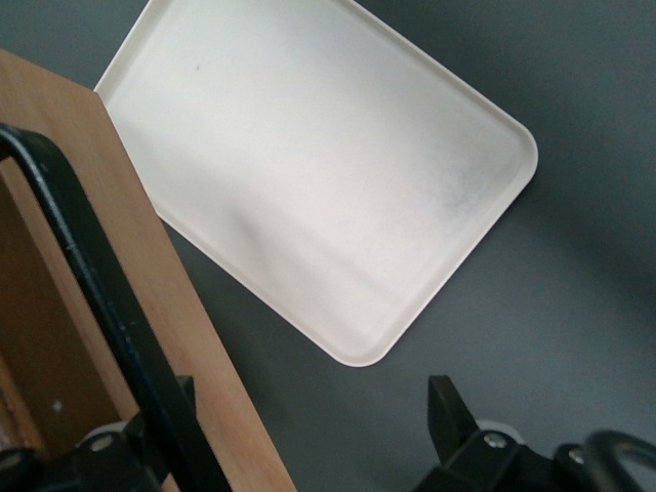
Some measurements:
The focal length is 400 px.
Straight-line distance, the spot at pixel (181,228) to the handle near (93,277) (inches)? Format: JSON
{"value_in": 12.2}
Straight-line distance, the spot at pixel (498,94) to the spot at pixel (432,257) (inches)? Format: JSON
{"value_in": 6.1}
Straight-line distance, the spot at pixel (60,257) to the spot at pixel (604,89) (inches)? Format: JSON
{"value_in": 16.0}
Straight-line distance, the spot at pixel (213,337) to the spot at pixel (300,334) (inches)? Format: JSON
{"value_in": 7.6}
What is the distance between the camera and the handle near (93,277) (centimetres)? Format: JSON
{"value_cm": 9.7}
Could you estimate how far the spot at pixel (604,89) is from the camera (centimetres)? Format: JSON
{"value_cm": 33.3}
